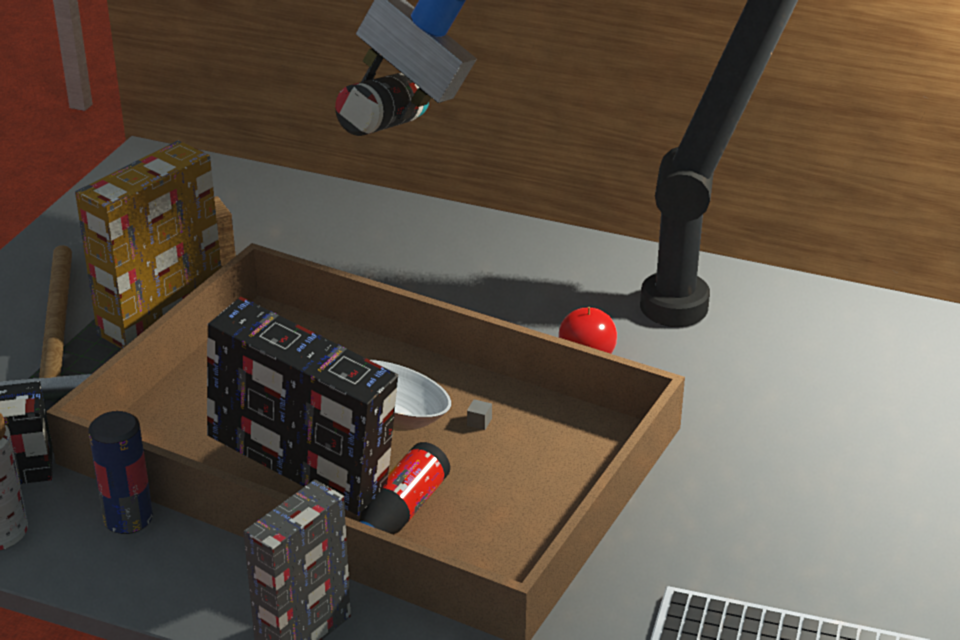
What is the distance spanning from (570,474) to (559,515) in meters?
0.071

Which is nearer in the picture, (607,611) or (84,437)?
(607,611)

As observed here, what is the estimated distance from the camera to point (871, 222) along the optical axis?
2.167 metres

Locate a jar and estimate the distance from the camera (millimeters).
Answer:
[376,104], 2004 millimeters

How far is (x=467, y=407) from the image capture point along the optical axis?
199.7cm

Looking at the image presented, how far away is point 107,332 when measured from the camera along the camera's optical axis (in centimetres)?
210.0

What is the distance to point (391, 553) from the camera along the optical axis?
5.601ft

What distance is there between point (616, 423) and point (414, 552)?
380mm

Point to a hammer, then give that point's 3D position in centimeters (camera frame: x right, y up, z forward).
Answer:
(55, 332), at (-52.5, -1.5, 208.1)

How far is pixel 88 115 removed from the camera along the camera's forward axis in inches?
177.86

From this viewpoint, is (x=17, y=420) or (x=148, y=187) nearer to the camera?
(x=17, y=420)

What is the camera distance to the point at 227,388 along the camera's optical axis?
176.8cm

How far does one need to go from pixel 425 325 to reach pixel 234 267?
0.258m

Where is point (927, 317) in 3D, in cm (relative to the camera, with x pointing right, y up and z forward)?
(57.4, 0.3, 215.8)

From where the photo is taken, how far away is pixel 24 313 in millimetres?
2160

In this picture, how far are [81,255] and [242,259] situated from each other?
277 mm

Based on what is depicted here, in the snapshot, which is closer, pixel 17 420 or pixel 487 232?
pixel 17 420

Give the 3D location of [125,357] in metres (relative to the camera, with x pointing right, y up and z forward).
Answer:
(-0.413, -0.044, 1.961)

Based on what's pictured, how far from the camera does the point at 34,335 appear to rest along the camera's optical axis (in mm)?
2120
